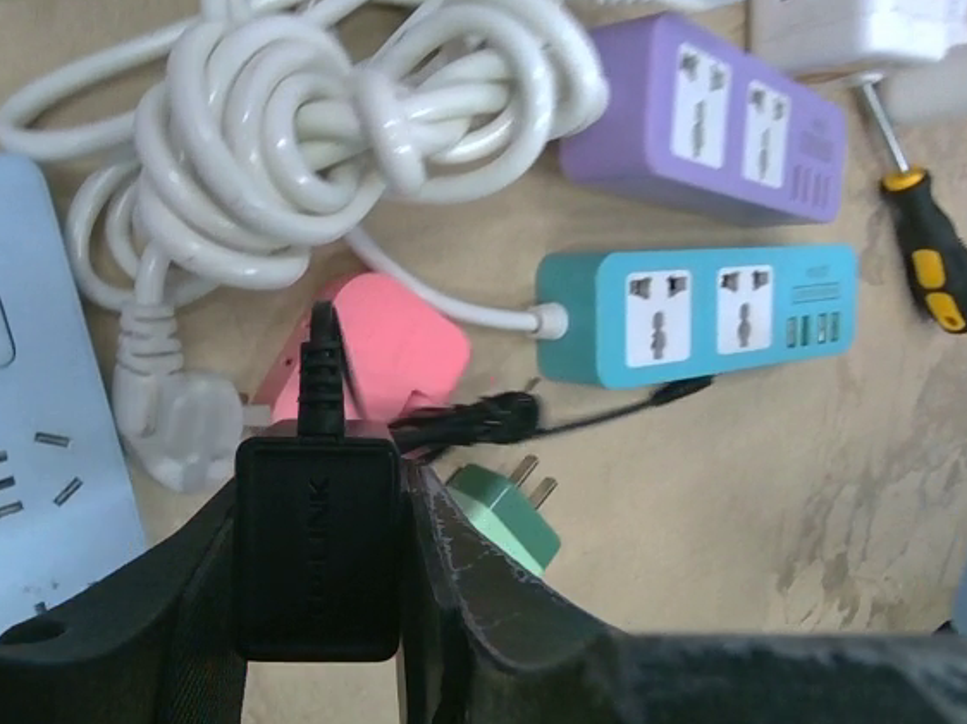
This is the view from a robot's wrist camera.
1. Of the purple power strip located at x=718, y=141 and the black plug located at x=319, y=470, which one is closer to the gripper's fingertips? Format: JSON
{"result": "black plug"}
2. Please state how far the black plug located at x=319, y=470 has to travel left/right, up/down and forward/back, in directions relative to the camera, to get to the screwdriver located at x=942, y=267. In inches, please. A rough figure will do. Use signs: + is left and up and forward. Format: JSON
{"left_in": -12, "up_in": 3, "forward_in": 10}
